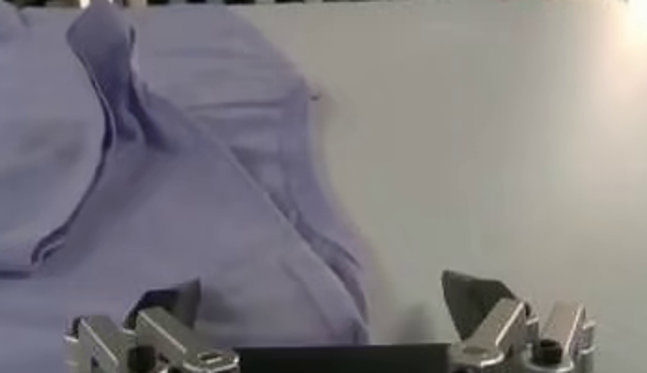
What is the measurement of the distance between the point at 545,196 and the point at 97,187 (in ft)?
0.68

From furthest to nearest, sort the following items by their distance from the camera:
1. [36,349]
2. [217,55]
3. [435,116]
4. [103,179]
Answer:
[217,55] > [435,116] > [103,179] > [36,349]

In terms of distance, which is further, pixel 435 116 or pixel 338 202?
pixel 435 116

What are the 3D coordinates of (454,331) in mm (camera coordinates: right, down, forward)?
(47, 52, 229)

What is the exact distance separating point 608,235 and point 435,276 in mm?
84

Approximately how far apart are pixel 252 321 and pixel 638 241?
169 millimetres

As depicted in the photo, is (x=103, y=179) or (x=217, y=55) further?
(x=217, y=55)

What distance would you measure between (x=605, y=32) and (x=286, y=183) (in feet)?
0.97

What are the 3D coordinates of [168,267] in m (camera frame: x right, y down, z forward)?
(-0.064, 0.033, 0.256)

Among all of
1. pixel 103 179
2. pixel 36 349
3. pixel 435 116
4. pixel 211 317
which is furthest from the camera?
pixel 435 116

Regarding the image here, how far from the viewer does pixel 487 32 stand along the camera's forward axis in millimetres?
437

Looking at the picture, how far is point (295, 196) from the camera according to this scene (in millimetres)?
281

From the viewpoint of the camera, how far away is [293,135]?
1.041 feet

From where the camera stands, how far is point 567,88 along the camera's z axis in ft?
1.24

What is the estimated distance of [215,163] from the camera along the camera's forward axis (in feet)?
0.94

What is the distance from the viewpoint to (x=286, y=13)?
451mm

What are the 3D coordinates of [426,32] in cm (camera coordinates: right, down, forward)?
(7.2, -10.9, 43.3)

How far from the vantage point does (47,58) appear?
374mm

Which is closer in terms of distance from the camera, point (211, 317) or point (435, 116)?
point (211, 317)

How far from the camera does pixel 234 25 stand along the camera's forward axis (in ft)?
1.41

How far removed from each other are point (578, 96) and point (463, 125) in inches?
3.36

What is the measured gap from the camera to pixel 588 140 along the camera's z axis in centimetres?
33.4

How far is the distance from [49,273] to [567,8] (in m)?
0.42
